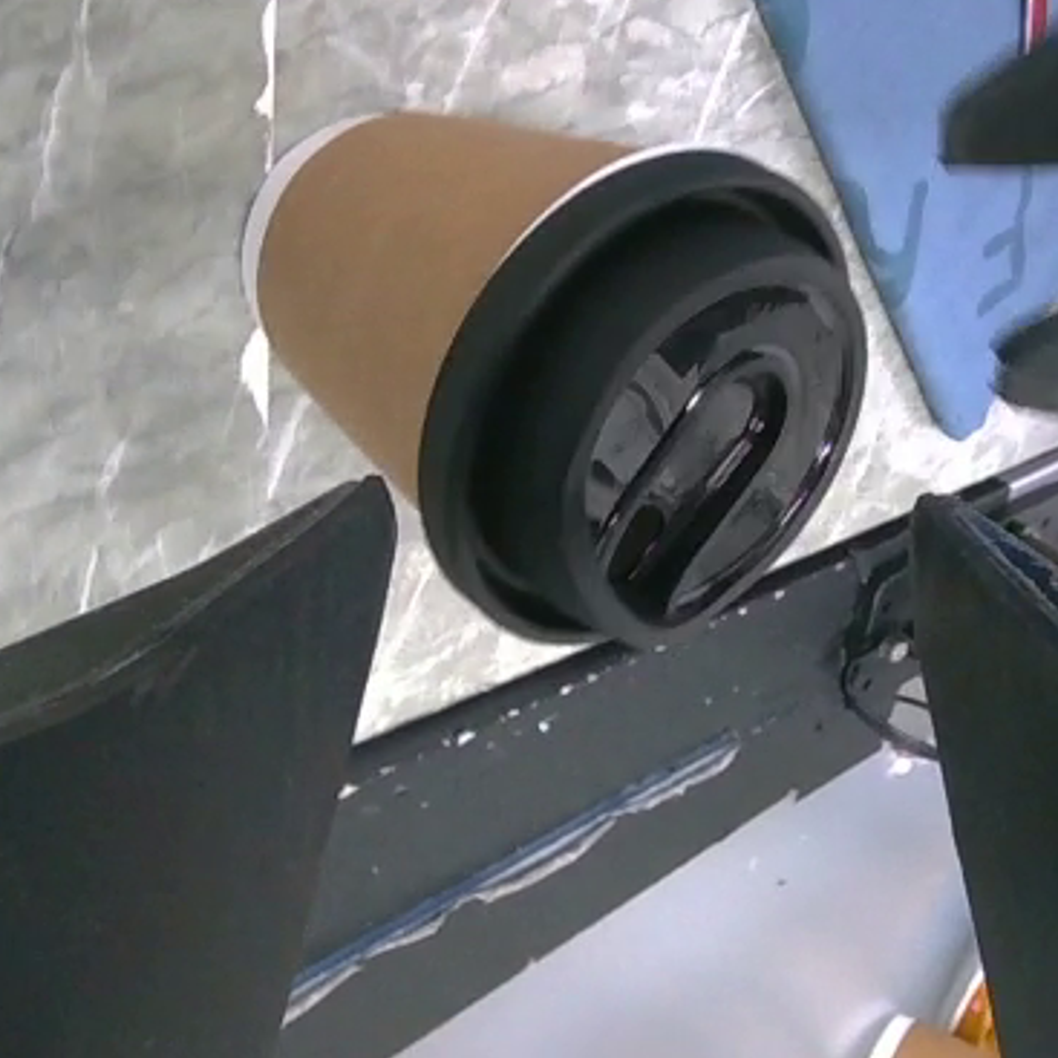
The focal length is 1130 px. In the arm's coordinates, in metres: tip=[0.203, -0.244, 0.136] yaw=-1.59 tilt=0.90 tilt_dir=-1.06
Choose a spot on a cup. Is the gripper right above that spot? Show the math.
Cup: at (589, 344)
Spot straight below the gripper: (540, 453)
Gap right in the picture ≈ 0.010 m
Gap up in the picture ≈ 0.014 m
Picture right, in the arm's axes = (cos(yaw), sin(yaw)) = (cos(-1.59), sin(-1.59)) = (-0.019, -1.000)
Picture up, in the arm's axes = (-sin(yaw), cos(yaw)) = (1.000, -0.019)
Move = gap right × picture right + gap up × picture up = 0.010 × (-0.019, -1.000) + 0.014 × (1.000, -0.019) = (0.014, -0.010) m
New position = tip + move = (0.203, -0.244) + (0.014, -0.010) = (0.217, -0.254) m
Length of the move = √(0.014² + (-0.010)²) = 0.017 m
Lined up (within 0.02 m)? 0.017 < 0.02, so yes
